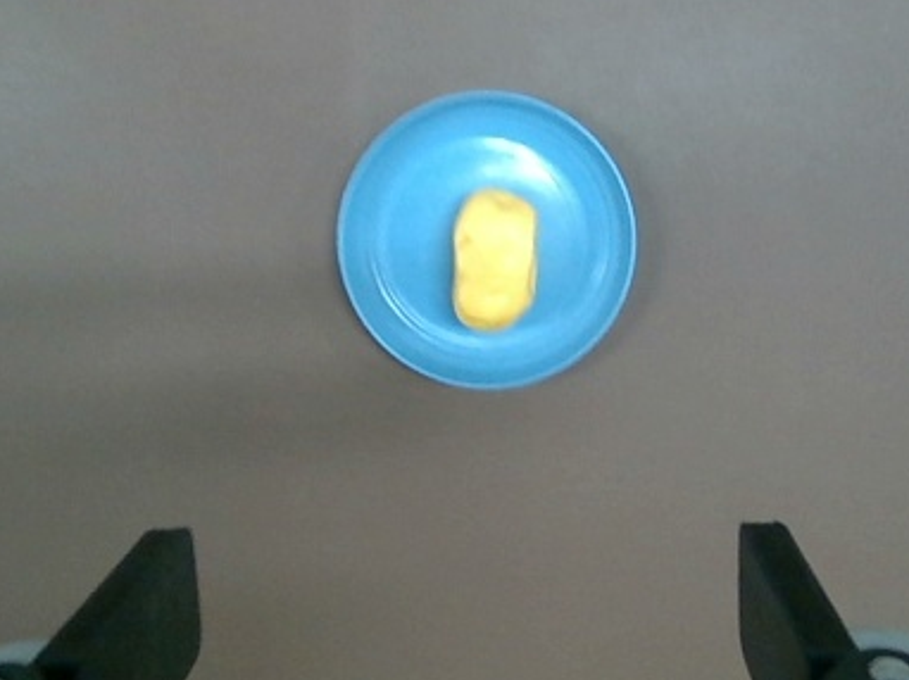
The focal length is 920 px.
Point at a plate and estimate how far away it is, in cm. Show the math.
Location: (393, 255)
Endpoints: (336, 240), (636, 240)
Size in pixels = 636 - 336 = 300 px
True size ≈ 19.8 cm
Depth = focal length × true size / size in pixels = 920 × 19.8 / 300 = 60.7 cm
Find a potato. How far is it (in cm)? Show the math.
Location: (493, 262)
Endpoints: (494, 189), (494, 329)
Size in pixels = 329 - 189 = 140 px
True size ≈ 9.0 cm
Depth = focal length × true size / size in pixels = 920 × 9.0 / 140 = 59.1 cm
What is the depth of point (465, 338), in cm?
62.6
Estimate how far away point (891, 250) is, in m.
0.632
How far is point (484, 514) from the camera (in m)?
0.644
